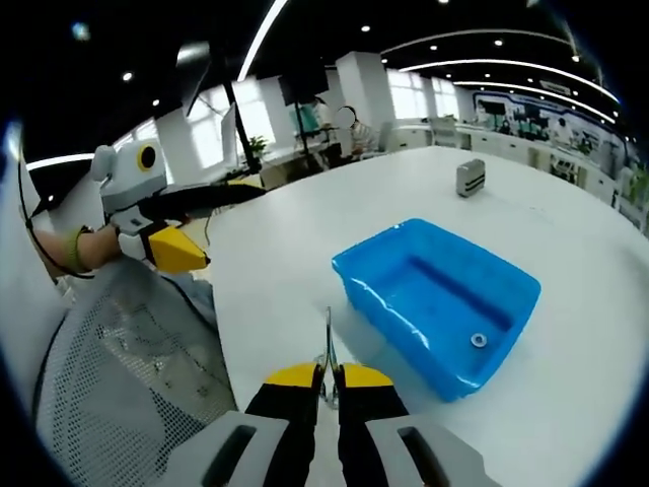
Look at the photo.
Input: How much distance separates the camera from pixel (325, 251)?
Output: about 317 millimetres
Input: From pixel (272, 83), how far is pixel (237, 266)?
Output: about 4621 millimetres
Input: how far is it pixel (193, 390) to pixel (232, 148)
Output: about 776 millimetres
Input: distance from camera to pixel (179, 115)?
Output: about 2527 millimetres
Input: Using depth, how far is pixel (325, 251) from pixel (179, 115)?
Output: about 4367 millimetres
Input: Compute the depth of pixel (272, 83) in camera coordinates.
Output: about 3116 millimetres
